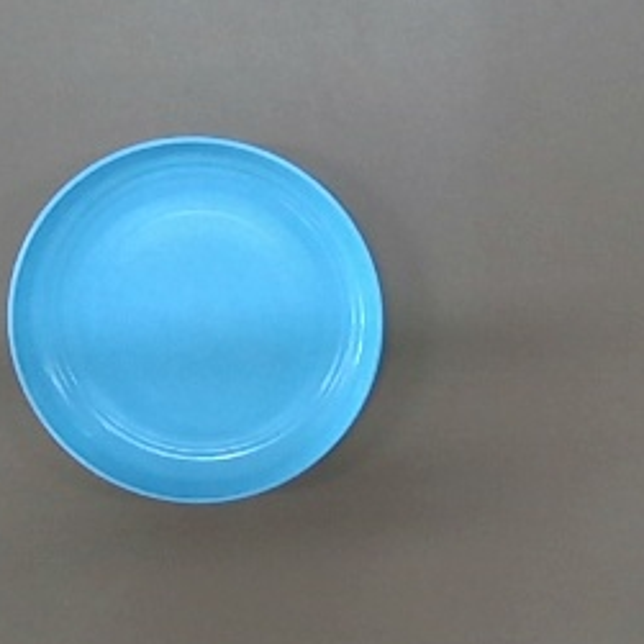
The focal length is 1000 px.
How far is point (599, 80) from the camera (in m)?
0.53
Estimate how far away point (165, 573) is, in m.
0.57
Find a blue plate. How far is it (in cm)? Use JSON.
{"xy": [196, 322], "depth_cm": 54.3}
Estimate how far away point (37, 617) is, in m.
0.58
